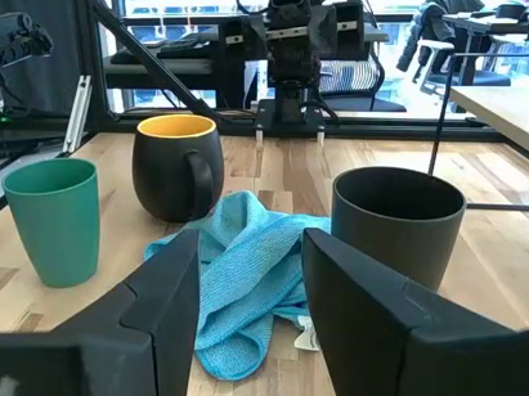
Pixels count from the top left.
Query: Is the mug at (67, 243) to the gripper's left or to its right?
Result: From what I can see, left.
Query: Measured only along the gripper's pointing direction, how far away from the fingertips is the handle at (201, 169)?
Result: Approximately 295 mm.
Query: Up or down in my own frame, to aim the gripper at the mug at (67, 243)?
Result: To aim directly at the mug at (67, 243), the end effector must shift, in its own frame, down.
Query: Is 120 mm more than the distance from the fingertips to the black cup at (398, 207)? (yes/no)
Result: no
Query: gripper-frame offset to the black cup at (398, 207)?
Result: It's 115 mm right, 67 mm down and 167 mm forward.
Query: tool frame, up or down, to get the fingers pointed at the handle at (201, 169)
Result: In the gripper's own frame, pointing straight at the handle at (201, 169) requires the gripper to move down.
